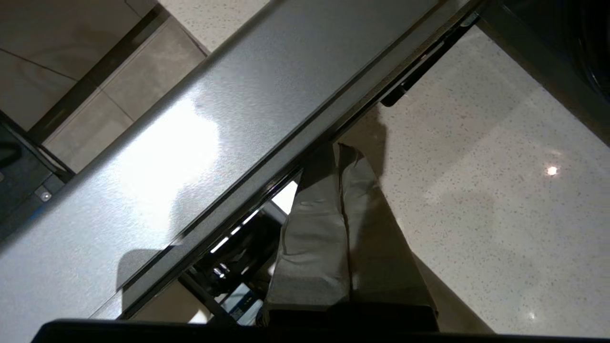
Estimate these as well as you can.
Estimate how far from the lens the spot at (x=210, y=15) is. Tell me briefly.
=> The depth of the spot at (x=210, y=15) is 13.7 inches.
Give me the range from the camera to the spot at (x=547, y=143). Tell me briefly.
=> The estimated depth of the spot at (x=547, y=143) from the camera is 14.0 inches.
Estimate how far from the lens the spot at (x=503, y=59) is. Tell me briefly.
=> The spot at (x=503, y=59) appears at a camera distance of 14.0 inches.
